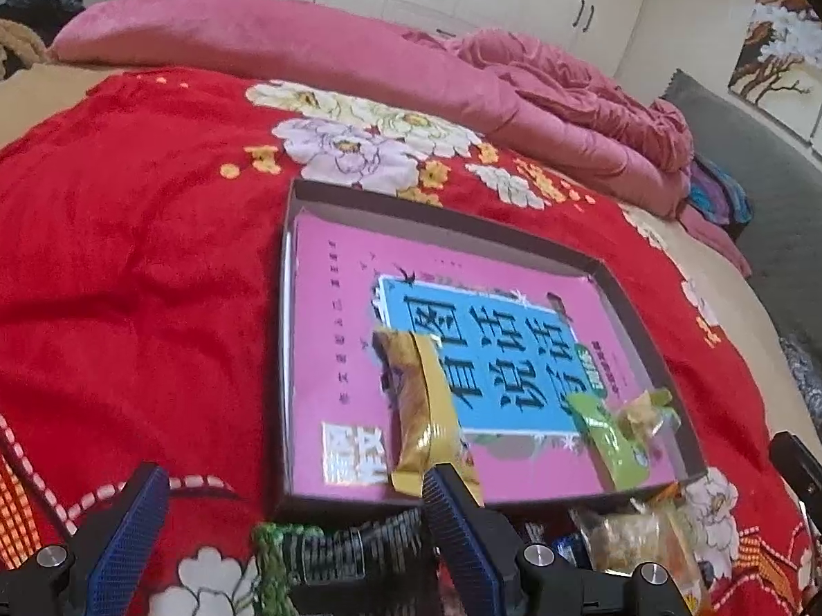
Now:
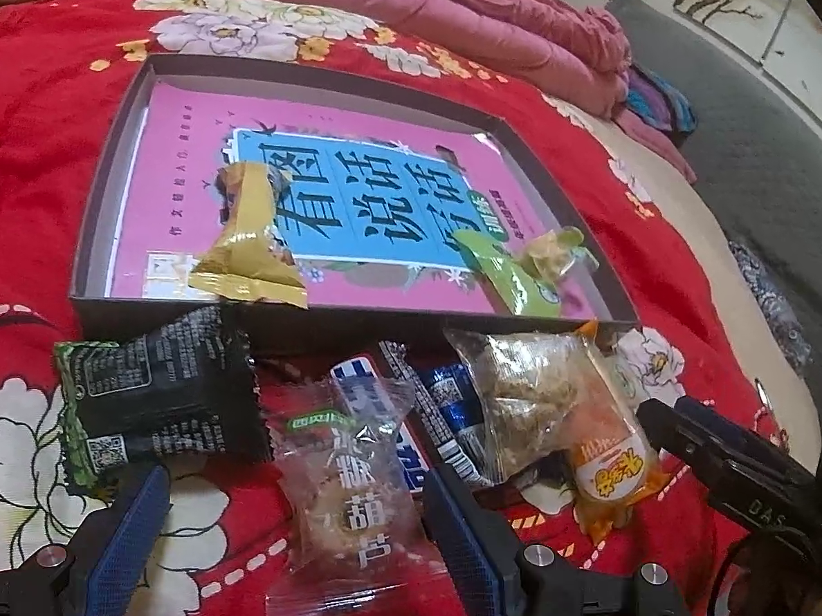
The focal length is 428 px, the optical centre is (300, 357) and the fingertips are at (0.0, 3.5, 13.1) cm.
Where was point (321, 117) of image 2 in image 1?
[452, 263]
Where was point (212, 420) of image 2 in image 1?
[409, 603]
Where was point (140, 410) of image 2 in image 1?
[353, 597]
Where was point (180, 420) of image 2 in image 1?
[386, 604]
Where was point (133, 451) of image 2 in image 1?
out of view
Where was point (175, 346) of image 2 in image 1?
[387, 546]
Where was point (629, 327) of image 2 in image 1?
[698, 478]
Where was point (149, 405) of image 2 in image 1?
[361, 594]
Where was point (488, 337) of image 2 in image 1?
[603, 518]
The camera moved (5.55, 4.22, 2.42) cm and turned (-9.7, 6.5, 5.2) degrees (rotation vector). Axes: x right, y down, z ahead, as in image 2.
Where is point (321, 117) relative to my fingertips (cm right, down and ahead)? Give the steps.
Match in image 1: (452, 263)
Lens distortion: too large to triangulate
Depth: about 27.4 cm
Right of the camera: about 1.5 cm
Down from the camera: about -17.3 cm
From the fingertips = (right, down, depth) - fingertips = (1.5, -17.3, 27.4) - (0.0, 3.5, 13.1) = (1.5, -20.8, 14.3) cm
Between the fingers? no
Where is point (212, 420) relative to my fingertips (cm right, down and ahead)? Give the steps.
Match in image 1: (409, 603)
Lens distortion: too large to triangulate
Depth: about 12.3 cm
Right of the camera = (x - centre x) * depth / focal length = (212 - 300) * 12.3 / 428 = -2.5 cm
Down from the camera = (y - centre y) * depth / focal length = (420 - 357) * 12.3 / 428 = 1.8 cm
From the fingertips = (right, down, depth) - fingertips = (-2.5, 1.8, 12.3) - (0.0, 3.5, 13.1) = (-2.5, -1.7, -0.8) cm
Between the fingers? maybe
